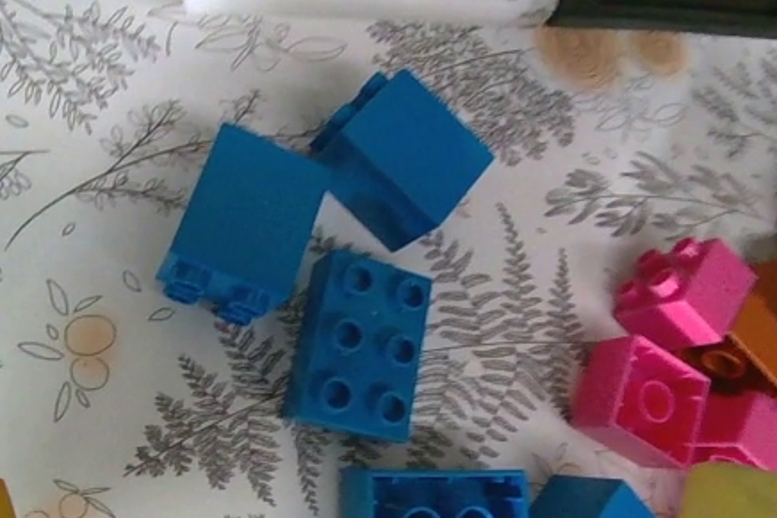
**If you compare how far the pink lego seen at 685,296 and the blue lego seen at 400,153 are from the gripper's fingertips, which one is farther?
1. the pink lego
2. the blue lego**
1.

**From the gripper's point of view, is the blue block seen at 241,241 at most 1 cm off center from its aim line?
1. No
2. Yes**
1.

